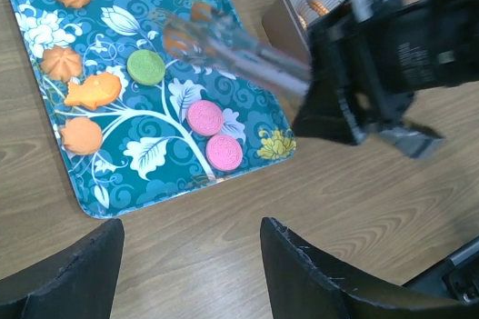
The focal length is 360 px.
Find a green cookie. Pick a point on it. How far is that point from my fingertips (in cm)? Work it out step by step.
Where the fingertips would meet: at (190, 226), depth ~ 14.9 cm
Green cookie: at (146, 67), depth ~ 40.3 cm
Forward = object depth - fingertip depth = 40.3 - 14.9 = 25.4 cm
Right of the fingertips ~ -5.3 cm
Down from the fingertips ~ -15.1 cm
Straight-line distance = sqrt(forward**2 + right**2 + down**2) = sqrt(25.4**2 + (-5.3)**2 + (-15.1)**2) = 30.0 cm
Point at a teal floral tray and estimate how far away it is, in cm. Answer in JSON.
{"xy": [150, 161], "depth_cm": 37.7}
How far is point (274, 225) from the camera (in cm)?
13.3
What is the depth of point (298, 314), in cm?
9.9
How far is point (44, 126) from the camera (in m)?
0.356
